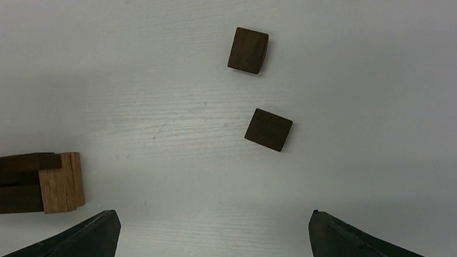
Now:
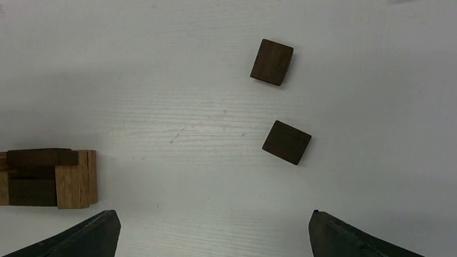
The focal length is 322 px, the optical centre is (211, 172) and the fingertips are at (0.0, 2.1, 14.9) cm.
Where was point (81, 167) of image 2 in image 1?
[65, 170]
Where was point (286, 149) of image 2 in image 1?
[269, 136]
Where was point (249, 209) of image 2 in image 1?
[236, 199]
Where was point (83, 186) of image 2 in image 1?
[68, 189]
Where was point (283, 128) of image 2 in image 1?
[264, 116]
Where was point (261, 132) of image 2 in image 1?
[243, 122]
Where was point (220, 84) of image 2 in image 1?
[198, 76]
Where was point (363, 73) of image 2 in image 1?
[340, 56]
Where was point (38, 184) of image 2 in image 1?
[23, 190]
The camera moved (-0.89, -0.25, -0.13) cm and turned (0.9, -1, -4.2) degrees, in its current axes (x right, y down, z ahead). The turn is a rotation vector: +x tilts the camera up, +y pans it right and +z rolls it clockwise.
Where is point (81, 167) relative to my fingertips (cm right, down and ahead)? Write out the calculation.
In image 1: (65, 170)
Lens distortion: small
With the camera's turn undone = (65, 170) rotated by (-0.9, 1, 4.2) degrees = (72, 165)
Shift in x = 72 - 81 = -9 px, too small to triangulate
Estimated depth ≈ 32.9 cm
Right of the camera = (x - centre x) * depth / focal length = (81 - 211) * 32.9 / 322 = -13.3 cm
Down from the camera = (y - centre y) * depth / focal length = (167 - 172) * 32.9 / 322 = -0.5 cm
Offset = (right, down, depth) - fingertips = (-13.3, -0.5, 32.9) - (0.0, 2.1, 14.9) = (-13.3, -2.6, 18.0) cm
Would closing now pinch that exact spot? no
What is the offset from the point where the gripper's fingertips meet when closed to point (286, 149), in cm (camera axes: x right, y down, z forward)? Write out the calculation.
In image 1: (269, 136)
Lens distortion: small
With the camera's turn undone = (269, 136) rotated by (-0.9, 1, 4.2) degrees = (277, 146)
Shift in x = 277 - 286 = -9 px, too small to triangulate
Estimated depth ≈ 28.8 cm
Right of the camera = (x - centre x) * depth / focal length = (286 - 211) * 28.8 / 322 = 6.7 cm
Down from the camera = (y - centre y) * depth / focal length = (149 - 172) * 28.8 / 322 = -2.1 cm
Offset = (right, down, depth) - fingertips = (6.7, -2.1, 28.8) - (0.0, 2.1, 14.9) = (6.7, -4.2, 13.9) cm
Would closing now pinch that exact spot? no
